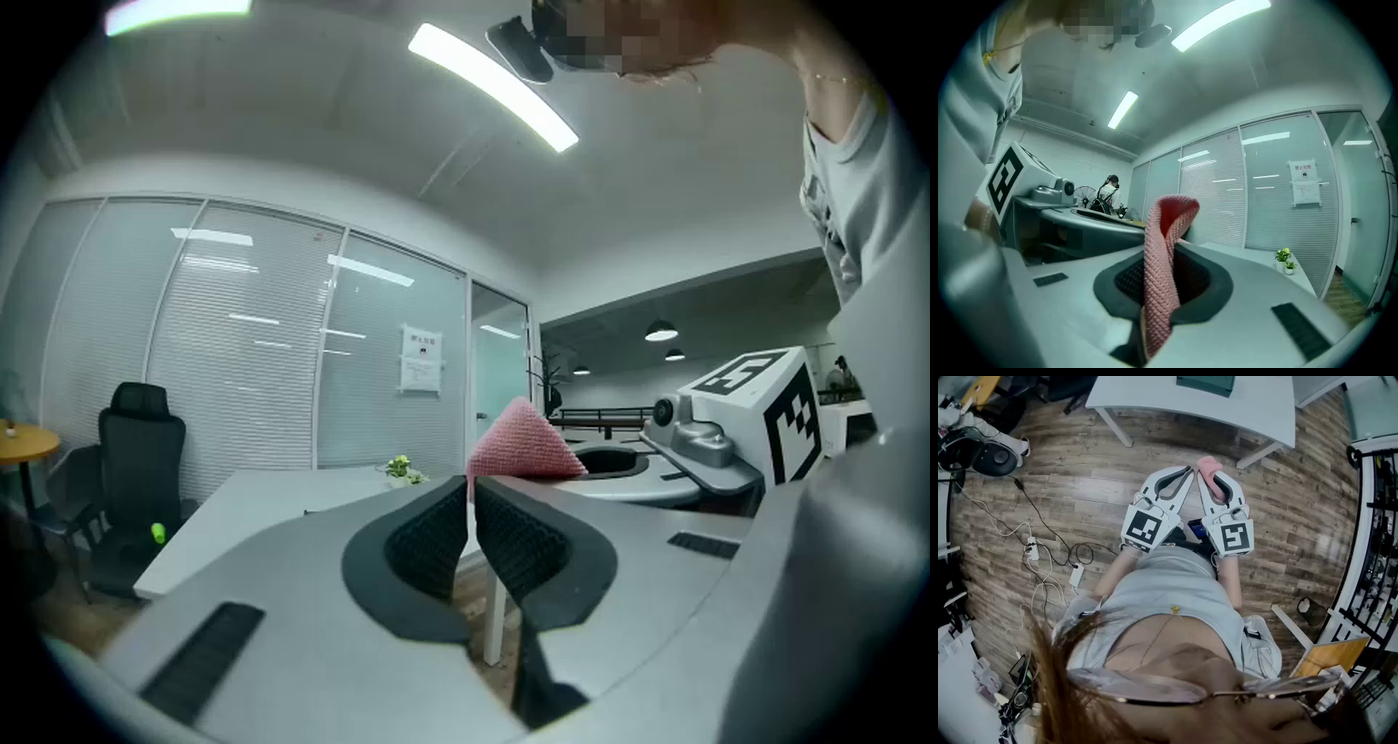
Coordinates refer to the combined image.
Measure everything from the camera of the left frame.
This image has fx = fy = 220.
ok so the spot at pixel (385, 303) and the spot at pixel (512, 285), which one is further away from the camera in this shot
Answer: the spot at pixel (512, 285)
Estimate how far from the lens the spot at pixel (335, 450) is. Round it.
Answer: 1.1m
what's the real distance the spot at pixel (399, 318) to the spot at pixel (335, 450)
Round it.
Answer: 0.9m
